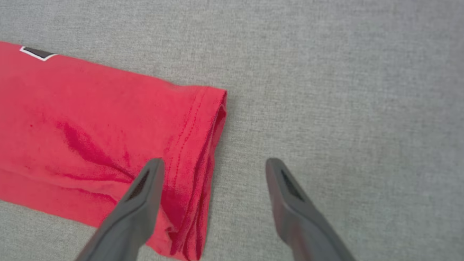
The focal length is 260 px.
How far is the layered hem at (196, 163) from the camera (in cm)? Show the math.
True size: about 11.0 cm
Edge pixels: (172, 256), (217, 89)
Apparent size = sqrt((217 - 172)^2 + (256 - 89)^2) = 173 px
Distance = focal length * true size / apparent size = 260 * 11.0 / 173 = 16.5 cm
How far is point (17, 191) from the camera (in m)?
0.21
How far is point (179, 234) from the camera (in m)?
0.17
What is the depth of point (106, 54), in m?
0.20
